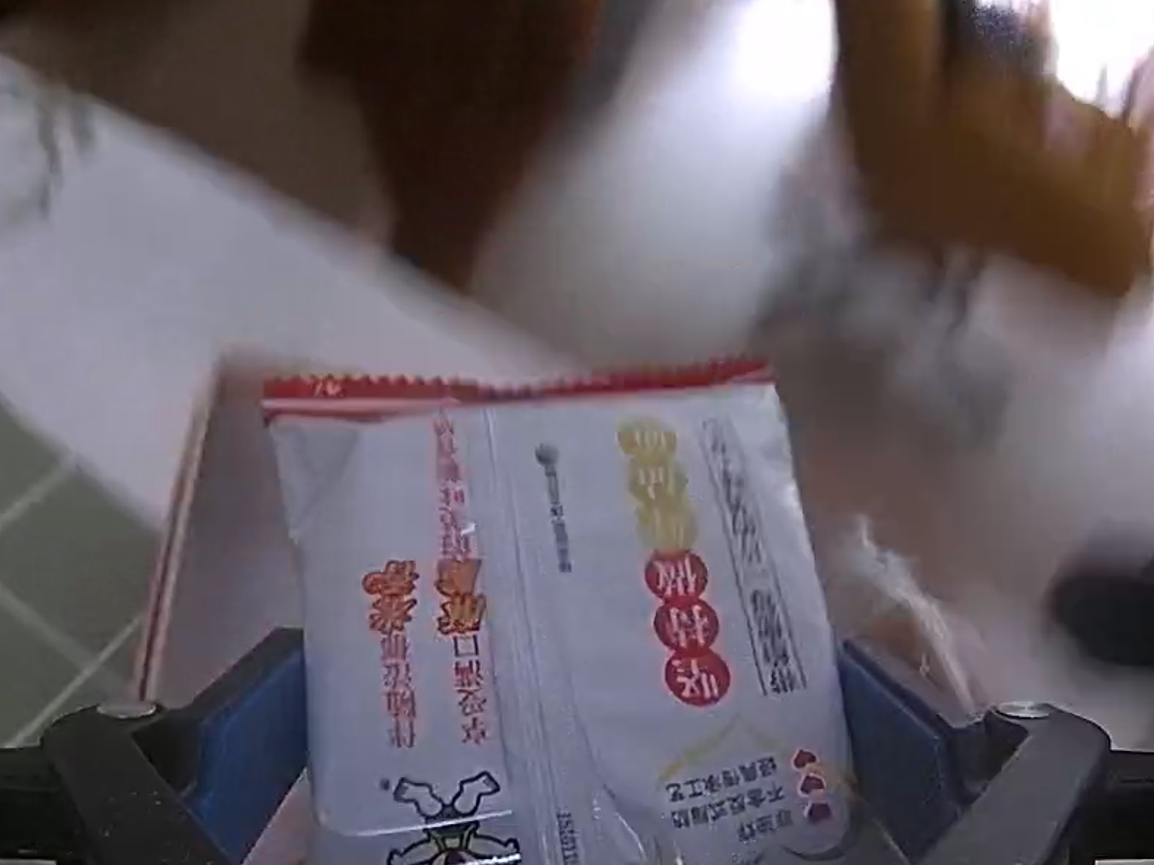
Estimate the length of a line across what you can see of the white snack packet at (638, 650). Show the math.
True size ≈ 6.4 cm
Edges: (309, 673), (833, 638)
Size in the image = sqrt((833 - 309)^2 + (673 - 638)^2) = 525 px
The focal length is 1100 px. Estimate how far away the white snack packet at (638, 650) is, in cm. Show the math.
Depth = focal length * true size / size in the image = 1100 * 6.4 / 525 = 13.4 cm
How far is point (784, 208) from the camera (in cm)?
235.5
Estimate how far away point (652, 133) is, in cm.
240.5
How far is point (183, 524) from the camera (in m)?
0.222
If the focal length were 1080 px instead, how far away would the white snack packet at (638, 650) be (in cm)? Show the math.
Depth = focal length * true size / size in the image = 1080 * 6.4 / 525 = 13.2 cm
